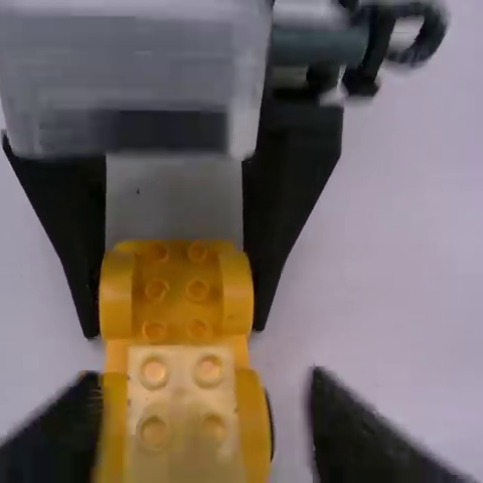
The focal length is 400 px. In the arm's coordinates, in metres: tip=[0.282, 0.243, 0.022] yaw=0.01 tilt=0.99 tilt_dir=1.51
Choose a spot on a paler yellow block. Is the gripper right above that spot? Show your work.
Paler yellow block: pixel (185, 420)
Spot straight below the gripper: (196, 406)
Offset right in the picture ≈ -0.003 m
Offset up in the picture ≈ -0.004 m
Picture right, in the arm's axes = (cos(yaw), sin(yaw)) = (cos(0.01), sin(0.01)) = (1.000, 0.010)
Picture up, in the arm's axes = (-sin(yaw), cos(yaw)) = (-0.010, 1.000)
Move = offset right × picture right + offset up × picture up = -0.003 × (1.000, 0.010) + (-0.004) × (-0.010, 1.000) = (-0.003, -0.004) m
New position = tip + move = (0.282, 0.243) + (-0.003, -0.004) = (0.279, 0.239) m
Distance to move = √((-0.003)² + (-0.004)²) = 0.005 m
Lined up (within 0.02 m)? 0.005 < 0.02, so yes
